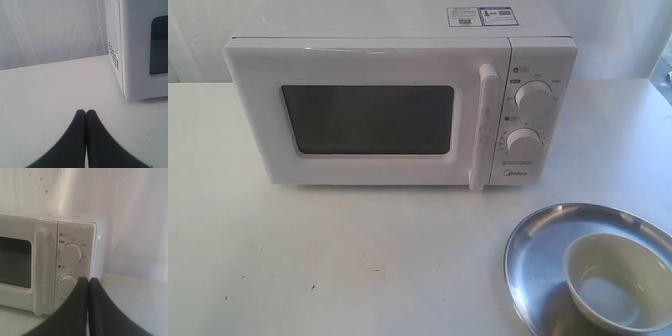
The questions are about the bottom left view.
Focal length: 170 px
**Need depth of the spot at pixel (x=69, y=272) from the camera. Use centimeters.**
Estimated at 39.0 cm.

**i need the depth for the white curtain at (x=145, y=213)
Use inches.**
Looks like 28.1 in.

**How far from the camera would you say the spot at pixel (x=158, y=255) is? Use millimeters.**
That's 742 mm.

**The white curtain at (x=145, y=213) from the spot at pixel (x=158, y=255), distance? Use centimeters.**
About 18.8 cm, straight-line.

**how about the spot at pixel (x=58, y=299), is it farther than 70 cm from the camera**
no

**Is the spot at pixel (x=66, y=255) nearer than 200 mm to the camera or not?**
no

